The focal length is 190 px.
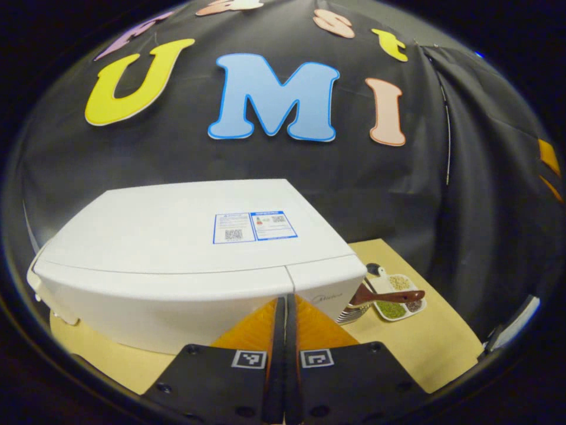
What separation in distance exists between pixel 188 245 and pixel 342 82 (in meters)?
0.614

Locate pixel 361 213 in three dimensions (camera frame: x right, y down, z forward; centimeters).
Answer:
(27.7, 0.3, 63.0)

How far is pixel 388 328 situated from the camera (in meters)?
0.314

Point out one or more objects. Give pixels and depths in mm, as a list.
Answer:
- brown spoon (358, 302): 288 mm
- white microwave oven (187, 236): 183 mm

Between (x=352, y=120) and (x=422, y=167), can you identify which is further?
(x=422, y=167)

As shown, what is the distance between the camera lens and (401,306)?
1.181ft

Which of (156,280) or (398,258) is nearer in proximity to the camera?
(156,280)

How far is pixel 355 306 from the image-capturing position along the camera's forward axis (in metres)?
0.285

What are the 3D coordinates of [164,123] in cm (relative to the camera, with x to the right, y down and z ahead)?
(-29.6, -25.5, 35.6)

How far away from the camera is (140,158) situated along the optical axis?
0.365m

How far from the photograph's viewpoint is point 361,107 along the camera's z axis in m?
0.475

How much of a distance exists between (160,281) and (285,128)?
48.7 cm

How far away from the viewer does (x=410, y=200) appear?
631mm

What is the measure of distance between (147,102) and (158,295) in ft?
1.610

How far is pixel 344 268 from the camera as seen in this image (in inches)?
6.29

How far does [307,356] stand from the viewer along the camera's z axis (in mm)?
59

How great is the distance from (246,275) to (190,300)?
53 millimetres
